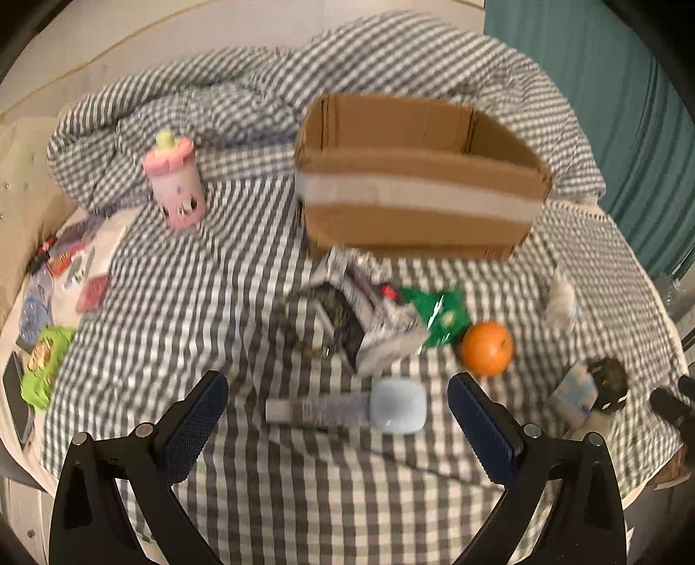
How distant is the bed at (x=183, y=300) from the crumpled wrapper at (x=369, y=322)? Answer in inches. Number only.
8.5

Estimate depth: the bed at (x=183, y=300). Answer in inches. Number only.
10.7

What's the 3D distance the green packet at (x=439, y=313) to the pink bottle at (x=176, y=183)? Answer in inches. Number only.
14.8

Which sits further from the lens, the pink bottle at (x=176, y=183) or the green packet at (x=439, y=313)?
pink bottle

